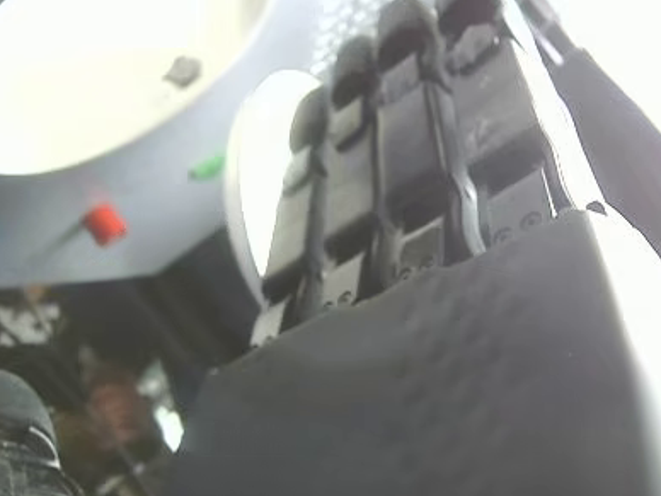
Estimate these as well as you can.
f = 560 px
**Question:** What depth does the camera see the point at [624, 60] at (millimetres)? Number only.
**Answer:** 540

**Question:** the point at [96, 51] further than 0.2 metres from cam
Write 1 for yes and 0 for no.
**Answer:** 1

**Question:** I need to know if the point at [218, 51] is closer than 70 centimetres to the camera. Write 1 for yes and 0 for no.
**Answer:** 1

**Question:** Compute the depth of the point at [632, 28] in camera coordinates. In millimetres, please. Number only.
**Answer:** 510

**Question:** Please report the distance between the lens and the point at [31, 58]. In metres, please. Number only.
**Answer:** 0.279

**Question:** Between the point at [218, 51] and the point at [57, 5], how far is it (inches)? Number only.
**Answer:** 4.5

